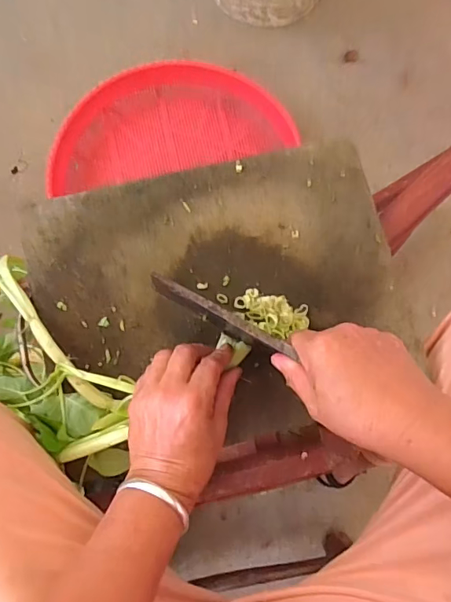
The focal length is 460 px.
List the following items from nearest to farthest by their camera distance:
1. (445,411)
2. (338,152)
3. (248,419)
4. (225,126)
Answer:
1. (445,411)
2. (248,419)
3. (338,152)
4. (225,126)

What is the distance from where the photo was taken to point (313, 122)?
0.915m

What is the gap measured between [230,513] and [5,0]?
1.148 m

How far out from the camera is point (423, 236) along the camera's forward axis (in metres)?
0.880

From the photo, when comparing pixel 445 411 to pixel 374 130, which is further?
pixel 374 130

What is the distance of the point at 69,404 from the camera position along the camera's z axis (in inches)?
17.16

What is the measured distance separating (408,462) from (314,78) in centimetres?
87.8

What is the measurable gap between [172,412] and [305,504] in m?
0.528

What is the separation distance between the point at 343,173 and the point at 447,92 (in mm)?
626

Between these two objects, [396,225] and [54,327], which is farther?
[396,225]

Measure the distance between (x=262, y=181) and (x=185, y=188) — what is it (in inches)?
3.21

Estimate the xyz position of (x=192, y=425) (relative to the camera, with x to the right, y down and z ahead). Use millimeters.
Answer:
(-26, 96, 359)

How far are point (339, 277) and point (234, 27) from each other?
774 millimetres

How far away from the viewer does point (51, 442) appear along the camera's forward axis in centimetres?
41.4

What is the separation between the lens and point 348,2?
96.1 cm

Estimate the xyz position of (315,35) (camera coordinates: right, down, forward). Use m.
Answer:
(0.190, -0.559, 0.978)

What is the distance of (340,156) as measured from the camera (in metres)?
0.492

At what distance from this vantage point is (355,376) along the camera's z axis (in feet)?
1.022

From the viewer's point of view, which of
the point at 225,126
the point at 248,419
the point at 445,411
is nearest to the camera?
the point at 445,411

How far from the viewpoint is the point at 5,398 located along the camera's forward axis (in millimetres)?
437

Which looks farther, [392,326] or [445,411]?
[392,326]

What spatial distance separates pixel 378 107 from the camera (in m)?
0.934

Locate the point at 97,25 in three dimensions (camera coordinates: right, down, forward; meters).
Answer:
(-0.274, -0.591, 0.995)
